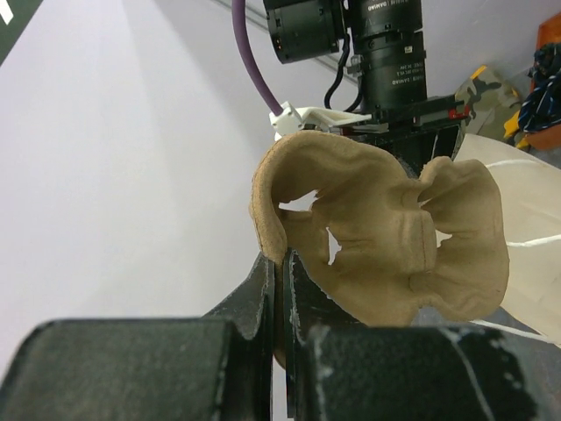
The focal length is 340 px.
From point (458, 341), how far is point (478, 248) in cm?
20.0

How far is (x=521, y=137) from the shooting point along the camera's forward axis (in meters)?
0.632

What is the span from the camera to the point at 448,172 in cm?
19.6

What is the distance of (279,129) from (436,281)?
0.145 meters

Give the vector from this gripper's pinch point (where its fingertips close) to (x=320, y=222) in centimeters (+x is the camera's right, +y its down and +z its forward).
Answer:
(2.0, -1.3, 3.2)

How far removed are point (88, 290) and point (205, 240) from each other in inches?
9.45

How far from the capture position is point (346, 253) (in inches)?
7.32

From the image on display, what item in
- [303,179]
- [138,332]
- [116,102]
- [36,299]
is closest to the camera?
[138,332]

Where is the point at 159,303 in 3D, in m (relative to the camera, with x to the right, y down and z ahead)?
(-0.253, 0.183, 0.689)

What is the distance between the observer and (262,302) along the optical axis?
8.9 cm

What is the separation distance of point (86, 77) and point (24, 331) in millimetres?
498

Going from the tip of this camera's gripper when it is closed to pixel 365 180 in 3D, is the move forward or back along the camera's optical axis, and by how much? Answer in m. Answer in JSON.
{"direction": "forward", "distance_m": 0.029}

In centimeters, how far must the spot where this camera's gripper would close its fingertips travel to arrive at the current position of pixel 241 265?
62.8

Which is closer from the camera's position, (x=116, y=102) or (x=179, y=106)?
(x=116, y=102)

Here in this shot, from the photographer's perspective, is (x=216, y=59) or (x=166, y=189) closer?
(x=166, y=189)

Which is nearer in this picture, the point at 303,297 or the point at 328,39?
the point at 303,297

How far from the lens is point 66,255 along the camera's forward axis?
0.641m

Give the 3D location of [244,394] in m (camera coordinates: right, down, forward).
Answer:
(-0.006, 0.026, 0.049)

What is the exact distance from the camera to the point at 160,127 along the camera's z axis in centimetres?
73.7

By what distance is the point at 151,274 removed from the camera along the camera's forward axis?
0.692 metres

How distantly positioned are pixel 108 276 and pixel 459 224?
0.651 meters

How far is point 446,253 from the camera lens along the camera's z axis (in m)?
0.208

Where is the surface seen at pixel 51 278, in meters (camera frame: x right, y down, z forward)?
(-0.432, 0.123, 0.627)

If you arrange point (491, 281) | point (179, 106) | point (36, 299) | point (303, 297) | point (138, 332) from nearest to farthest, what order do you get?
point (138, 332) → point (303, 297) → point (491, 281) → point (36, 299) → point (179, 106)

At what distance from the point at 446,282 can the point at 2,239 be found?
727 mm

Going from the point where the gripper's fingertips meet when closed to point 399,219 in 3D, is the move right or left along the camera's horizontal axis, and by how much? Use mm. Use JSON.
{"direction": "right", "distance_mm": 61}

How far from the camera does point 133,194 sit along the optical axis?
699 millimetres
